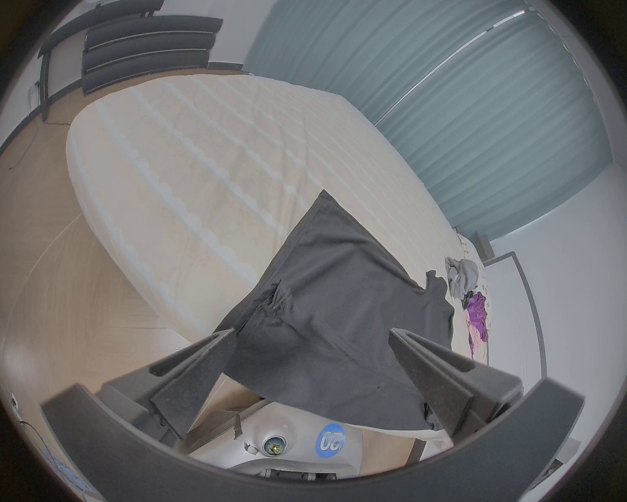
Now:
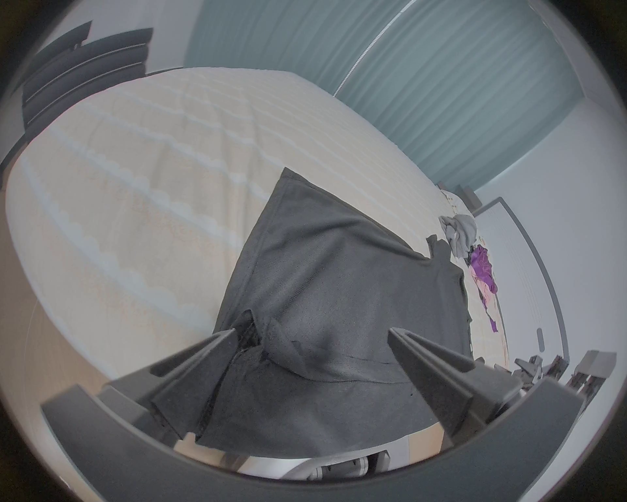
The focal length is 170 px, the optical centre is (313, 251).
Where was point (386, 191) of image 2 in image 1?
[399, 224]
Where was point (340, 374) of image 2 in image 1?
[329, 343]
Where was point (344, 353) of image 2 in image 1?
[335, 330]
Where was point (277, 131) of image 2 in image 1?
[322, 157]
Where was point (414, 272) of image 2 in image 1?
[406, 294]
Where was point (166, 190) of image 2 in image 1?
[240, 184]
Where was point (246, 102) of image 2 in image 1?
[301, 124]
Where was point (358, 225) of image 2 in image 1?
[367, 245]
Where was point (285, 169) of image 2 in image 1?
[323, 190]
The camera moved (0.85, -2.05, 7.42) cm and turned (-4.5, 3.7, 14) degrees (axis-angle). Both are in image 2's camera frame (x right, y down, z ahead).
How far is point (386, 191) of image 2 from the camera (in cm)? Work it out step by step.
In image 1: (399, 224)
Lens distortion: too large to triangulate
Depth by eye ~ 40.2 cm
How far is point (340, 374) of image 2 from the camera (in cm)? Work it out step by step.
In image 1: (329, 343)
Lens distortion: too large to triangulate
Depth by eye ~ 13.6 cm
